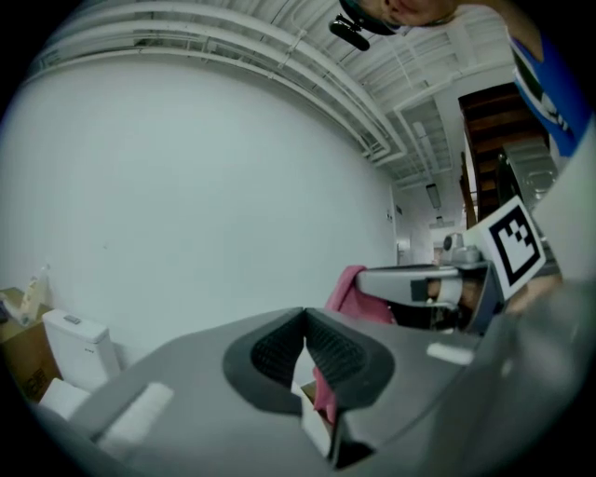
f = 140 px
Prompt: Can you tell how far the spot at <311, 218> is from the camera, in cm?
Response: 102.2 cm

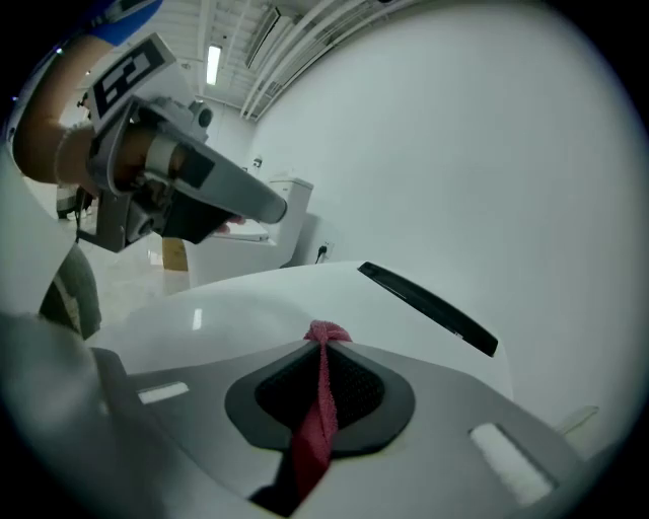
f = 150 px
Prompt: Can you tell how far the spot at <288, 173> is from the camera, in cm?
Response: 117.1 cm

